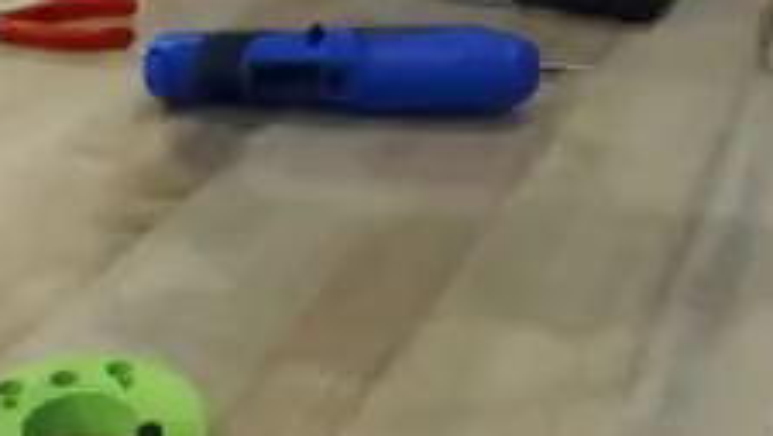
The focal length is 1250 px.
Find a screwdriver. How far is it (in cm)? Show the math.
Position in the image: (345, 73)
Endpoints: (142, 72), (541, 72)
Size in pixels = 541 - 142 = 399 px
Actual size ~ 20.6 cm
Depth = focal length * actual size / size in pixels = 1250 * 20.6 / 399 = 64.5 cm
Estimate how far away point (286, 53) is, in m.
0.644
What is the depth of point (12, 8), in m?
0.784
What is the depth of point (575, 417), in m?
0.464
